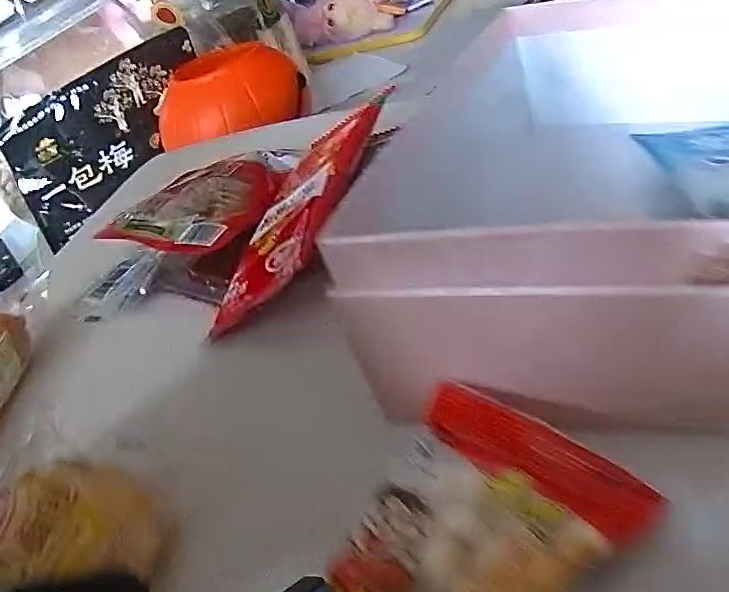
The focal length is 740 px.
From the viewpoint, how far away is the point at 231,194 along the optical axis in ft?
1.192

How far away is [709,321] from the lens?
169 millimetres

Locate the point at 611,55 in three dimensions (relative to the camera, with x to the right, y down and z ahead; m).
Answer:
(0.109, -0.116, 0.324)

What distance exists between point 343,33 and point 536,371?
2.994 ft

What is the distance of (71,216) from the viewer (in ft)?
2.591

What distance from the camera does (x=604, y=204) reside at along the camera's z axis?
0.931 feet

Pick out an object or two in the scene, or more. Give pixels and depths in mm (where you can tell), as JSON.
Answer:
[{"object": "bun", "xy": [69, 528], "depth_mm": 206}, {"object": "open pink box", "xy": [714, 328], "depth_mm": 170}, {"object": "glass jar", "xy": [44, 68]}]

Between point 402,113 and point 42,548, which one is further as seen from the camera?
point 402,113

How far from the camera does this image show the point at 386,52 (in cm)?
96.9

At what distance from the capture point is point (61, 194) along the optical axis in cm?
78.0

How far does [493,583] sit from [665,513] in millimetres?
49

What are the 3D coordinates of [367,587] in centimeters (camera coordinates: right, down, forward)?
(-0.1, 6.9, 16.9)

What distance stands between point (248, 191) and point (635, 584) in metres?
0.267

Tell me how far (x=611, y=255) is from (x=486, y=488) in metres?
0.064

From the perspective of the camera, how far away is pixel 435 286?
0.194 metres

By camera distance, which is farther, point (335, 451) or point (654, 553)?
point (335, 451)

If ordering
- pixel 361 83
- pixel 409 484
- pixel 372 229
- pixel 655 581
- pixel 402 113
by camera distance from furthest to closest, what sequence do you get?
pixel 361 83
pixel 402 113
pixel 372 229
pixel 409 484
pixel 655 581

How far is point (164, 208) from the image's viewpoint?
36.9 centimetres
